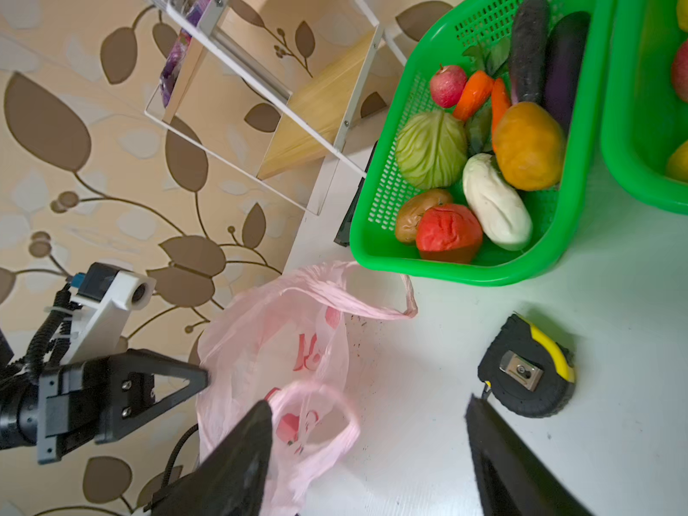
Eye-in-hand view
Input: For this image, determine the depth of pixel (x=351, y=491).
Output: Around 37.0 cm.
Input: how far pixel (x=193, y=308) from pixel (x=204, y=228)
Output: It's about 17.5 cm.
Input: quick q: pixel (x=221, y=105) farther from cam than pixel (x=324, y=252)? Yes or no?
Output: Yes
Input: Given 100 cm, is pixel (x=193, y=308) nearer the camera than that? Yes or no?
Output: Yes
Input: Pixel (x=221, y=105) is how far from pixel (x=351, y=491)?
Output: That's roughly 77.4 cm.
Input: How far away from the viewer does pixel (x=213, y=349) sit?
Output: Close to 31.8 cm.
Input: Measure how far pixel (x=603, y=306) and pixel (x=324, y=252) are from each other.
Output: roughly 47.4 cm
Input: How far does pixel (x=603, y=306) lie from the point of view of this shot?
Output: Maybe 23.3 cm.
